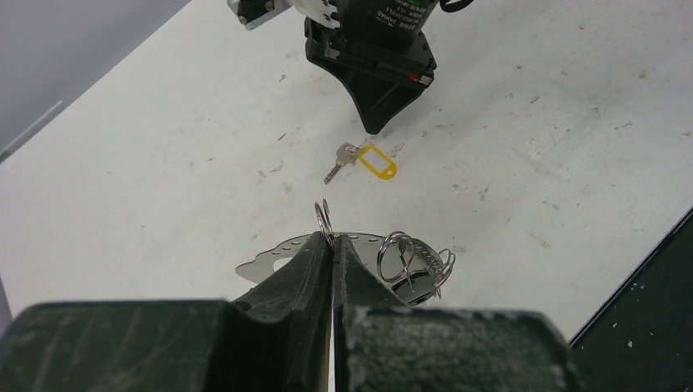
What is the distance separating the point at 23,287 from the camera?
447mm

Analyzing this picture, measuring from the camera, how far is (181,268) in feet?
1.29

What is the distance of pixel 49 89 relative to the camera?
59.2 cm

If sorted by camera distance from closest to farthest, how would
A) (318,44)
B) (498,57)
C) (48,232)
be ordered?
(318,44) < (498,57) < (48,232)

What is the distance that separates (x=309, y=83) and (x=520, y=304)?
339 millimetres

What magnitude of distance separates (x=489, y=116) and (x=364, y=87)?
0.492 ft

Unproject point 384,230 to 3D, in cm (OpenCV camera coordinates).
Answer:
(3.7, 3.4, 34.9)

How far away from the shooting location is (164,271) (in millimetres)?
399

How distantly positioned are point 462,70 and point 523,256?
21.3cm

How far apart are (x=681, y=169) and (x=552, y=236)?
12.0cm

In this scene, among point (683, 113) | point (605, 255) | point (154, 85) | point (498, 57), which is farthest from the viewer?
point (154, 85)

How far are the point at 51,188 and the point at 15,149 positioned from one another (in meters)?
0.16

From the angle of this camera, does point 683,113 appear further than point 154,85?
No

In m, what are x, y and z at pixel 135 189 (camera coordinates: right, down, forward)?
(-0.275, -0.009, 0.462)

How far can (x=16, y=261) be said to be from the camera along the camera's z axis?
0.47 metres

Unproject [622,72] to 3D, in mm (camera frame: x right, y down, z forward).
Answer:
(269, -121, 347)

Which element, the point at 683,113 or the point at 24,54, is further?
the point at 24,54

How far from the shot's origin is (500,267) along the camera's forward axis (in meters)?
0.31

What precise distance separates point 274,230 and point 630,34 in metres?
0.42

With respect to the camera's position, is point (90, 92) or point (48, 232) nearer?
point (48, 232)

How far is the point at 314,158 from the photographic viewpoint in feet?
1.33

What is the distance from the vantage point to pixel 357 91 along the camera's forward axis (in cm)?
29.9

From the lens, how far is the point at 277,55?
48.7cm
